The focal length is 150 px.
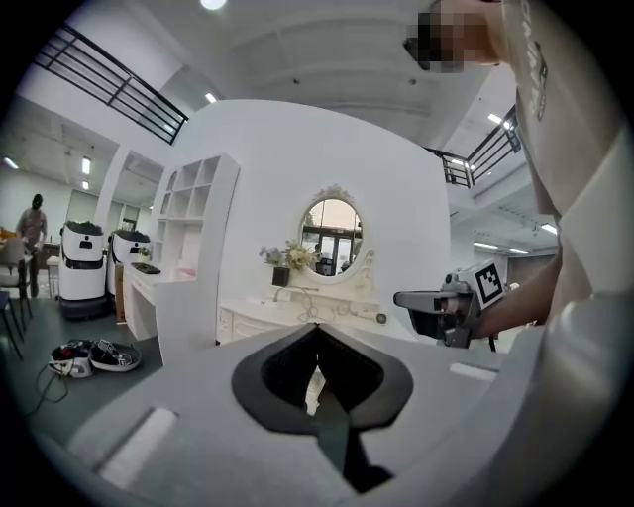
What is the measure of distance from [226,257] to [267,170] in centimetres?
93.2

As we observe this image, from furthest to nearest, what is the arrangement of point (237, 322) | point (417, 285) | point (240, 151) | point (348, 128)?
point (240, 151) > point (348, 128) > point (417, 285) > point (237, 322)

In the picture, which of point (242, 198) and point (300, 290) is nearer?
point (300, 290)

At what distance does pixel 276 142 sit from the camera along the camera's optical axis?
1313mm

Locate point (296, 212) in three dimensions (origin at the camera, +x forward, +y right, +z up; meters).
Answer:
(1.170, -0.171, 0.308)

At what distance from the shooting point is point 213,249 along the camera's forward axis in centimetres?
121.5

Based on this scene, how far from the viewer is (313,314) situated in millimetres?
753

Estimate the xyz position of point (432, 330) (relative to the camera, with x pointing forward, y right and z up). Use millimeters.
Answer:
(197, 193, -135)

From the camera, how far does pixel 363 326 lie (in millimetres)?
707

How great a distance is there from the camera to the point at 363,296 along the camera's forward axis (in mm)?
978

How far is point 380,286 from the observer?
973 mm

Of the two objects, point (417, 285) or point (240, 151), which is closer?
point (417, 285)

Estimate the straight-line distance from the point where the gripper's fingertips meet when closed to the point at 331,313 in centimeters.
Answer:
71.4

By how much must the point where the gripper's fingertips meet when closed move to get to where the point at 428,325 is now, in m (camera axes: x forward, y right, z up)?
(0.093, 0.179, -0.074)

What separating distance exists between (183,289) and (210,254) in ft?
1.266

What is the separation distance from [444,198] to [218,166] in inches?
77.84

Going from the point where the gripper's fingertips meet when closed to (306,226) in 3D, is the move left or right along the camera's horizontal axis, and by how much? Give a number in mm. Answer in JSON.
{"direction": "left", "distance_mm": 96}

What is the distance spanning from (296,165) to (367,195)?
2.225 feet

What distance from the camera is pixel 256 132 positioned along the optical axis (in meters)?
1.403

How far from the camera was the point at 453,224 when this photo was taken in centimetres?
289.1

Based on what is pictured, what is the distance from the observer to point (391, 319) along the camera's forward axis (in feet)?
2.635

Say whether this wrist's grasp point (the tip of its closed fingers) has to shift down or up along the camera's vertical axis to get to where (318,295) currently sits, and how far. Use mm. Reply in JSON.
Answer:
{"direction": "down", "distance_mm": 237}

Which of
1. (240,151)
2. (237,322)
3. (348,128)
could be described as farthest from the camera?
(240,151)

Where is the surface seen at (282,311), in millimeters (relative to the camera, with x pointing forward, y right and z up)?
(767, -192, -333)

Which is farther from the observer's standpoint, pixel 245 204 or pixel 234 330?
pixel 245 204

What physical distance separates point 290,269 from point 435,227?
1.149 m

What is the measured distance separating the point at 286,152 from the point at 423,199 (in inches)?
50.43
